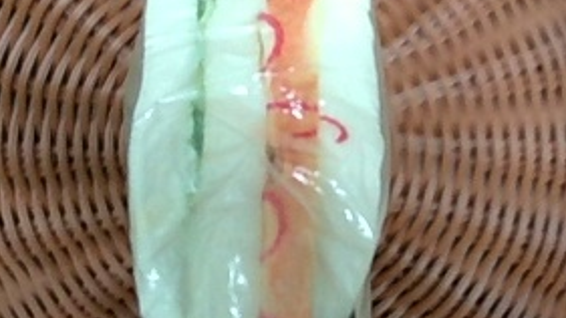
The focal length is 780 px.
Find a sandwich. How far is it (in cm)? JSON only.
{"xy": [258, 218], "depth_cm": 13.6}
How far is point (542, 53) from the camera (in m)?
0.228
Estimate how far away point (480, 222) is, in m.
0.233
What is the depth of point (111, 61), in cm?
23.0
